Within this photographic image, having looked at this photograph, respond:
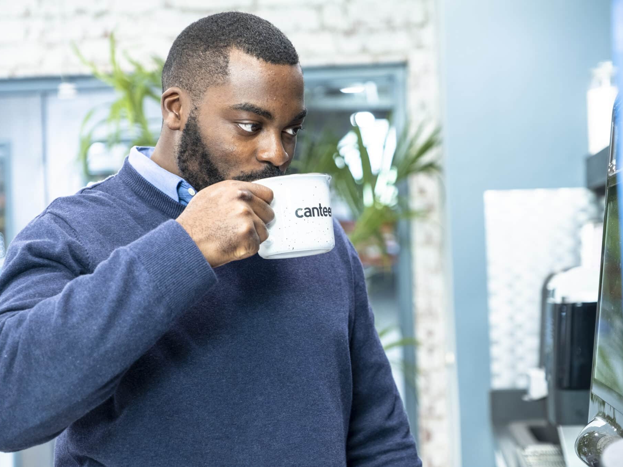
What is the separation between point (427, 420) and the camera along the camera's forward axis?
2729 mm

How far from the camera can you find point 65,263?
0.72 metres

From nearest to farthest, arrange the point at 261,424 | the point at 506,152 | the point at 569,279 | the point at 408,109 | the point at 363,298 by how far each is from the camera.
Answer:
the point at 261,424 < the point at 363,298 < the point at 569,279 < the point at 506,152 < the point at 408,109

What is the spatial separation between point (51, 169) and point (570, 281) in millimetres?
2394

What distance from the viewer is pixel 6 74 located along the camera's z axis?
281 centimetres

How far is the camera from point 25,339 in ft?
1.93

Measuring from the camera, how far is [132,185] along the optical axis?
866 mm

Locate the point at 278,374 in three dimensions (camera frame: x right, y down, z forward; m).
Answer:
(-0.04, 0.18, 0.81)

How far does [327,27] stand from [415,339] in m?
1.42

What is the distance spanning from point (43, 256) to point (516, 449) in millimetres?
1155

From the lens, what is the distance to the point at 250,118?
2.52 feet

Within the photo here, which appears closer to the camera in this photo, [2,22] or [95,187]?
[95,187]

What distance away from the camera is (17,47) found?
9.23ft

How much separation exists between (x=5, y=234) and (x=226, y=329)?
243 centimetres

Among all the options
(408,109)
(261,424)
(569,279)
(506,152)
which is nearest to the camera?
(261,424)

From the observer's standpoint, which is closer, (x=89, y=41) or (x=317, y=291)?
(x=317, y=291)

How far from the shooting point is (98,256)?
755 mm

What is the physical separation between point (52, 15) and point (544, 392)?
254cm

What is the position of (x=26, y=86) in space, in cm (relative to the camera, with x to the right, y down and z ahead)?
(-129, -67, 287)

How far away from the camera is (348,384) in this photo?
895 millimetres

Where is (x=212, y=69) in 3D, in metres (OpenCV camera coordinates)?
(-0.13, -0.21, 0.81)

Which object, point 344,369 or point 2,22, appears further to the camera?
point 2,22

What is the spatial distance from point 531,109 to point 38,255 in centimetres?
149
